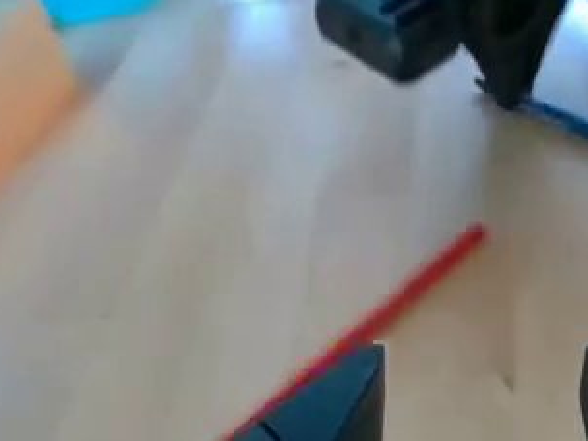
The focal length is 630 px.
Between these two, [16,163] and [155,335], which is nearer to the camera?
[155,335]

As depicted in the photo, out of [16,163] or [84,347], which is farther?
[16,163]

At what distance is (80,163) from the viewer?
43.9 cm

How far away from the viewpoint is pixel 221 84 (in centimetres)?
45.8

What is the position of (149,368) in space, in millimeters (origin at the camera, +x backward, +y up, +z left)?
(-290, -66, 62)

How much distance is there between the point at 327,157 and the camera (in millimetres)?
359

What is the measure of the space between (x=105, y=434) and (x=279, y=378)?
76mm

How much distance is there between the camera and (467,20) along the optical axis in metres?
0.260

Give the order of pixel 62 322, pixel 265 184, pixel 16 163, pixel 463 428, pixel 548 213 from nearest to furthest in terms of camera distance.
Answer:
pixel 463 428 → pixel 548 213 → pixel 62 322 → pixel 265 184 → pixel 16 163

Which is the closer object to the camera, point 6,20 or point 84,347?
point 84,347

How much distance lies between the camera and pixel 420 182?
319 mm

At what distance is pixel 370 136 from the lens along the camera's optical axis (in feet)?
1.183

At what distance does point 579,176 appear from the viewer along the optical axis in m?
0.285

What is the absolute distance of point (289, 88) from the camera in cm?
42.6

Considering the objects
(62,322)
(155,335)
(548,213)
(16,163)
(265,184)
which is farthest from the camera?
(16,163)

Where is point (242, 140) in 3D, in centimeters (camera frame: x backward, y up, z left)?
(-39.9, 4.8, 2.8)

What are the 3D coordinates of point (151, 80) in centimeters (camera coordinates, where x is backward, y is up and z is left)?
(-49.4, 10.0, 9.8)

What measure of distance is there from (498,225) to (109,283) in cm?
19.8

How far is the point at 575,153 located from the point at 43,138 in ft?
1.171

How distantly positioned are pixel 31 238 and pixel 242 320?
6.43 inches

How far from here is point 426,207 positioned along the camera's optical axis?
0.996 ft

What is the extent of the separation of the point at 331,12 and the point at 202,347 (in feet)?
0.500

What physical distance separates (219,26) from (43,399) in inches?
12.97
